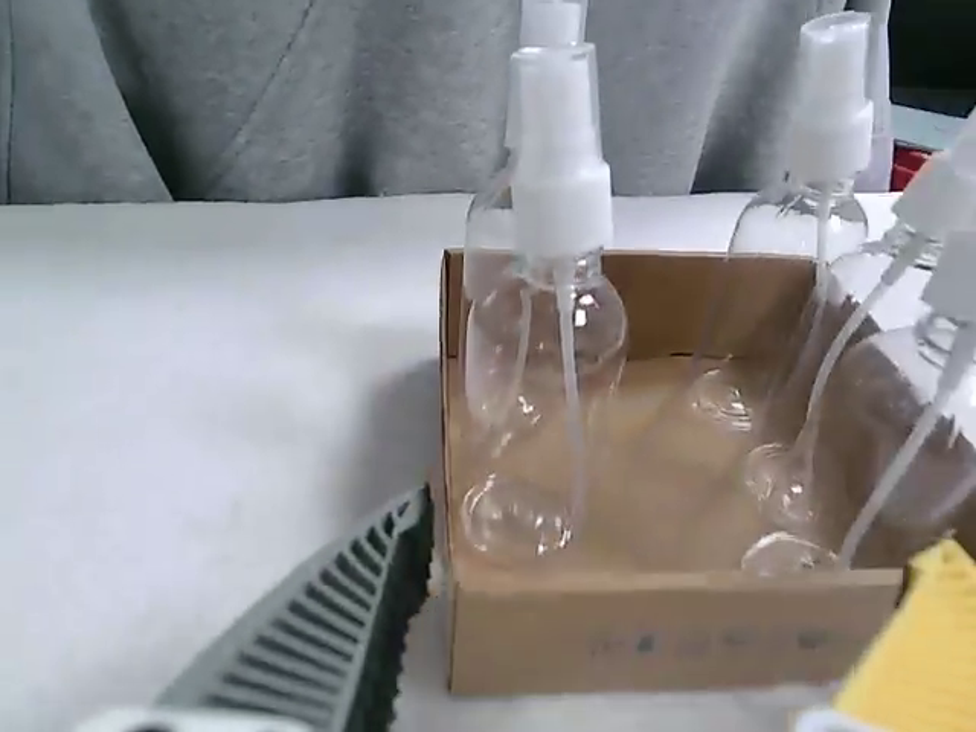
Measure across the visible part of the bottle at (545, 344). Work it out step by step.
Real span: about 14.1 cm
Edge pixels: (540, 555), (554, 47)
Span in the image = sqrt((554 - 540)^2 + (555 - 47)^2) = 508 px
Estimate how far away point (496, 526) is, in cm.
21.5
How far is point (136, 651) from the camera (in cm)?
17.5
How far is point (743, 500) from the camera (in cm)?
23.2
